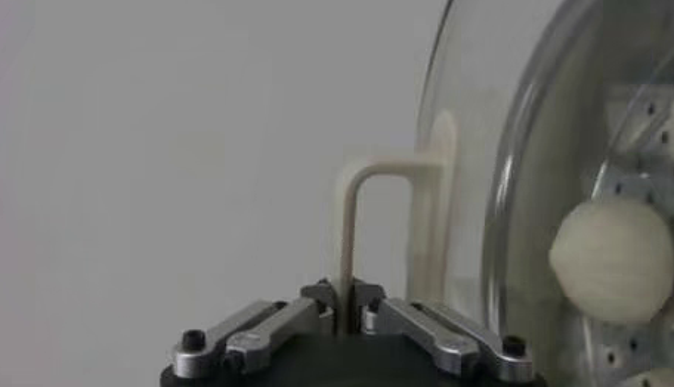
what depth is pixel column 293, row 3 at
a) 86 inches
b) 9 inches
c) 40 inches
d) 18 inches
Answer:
d
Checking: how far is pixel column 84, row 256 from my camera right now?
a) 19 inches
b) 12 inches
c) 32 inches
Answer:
a
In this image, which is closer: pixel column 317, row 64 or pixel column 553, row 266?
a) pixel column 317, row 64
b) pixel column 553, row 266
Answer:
b
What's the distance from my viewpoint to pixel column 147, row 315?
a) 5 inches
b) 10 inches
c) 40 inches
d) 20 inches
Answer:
d
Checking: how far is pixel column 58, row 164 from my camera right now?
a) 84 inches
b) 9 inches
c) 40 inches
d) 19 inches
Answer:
d
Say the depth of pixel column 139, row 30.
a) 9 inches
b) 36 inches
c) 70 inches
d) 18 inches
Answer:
d
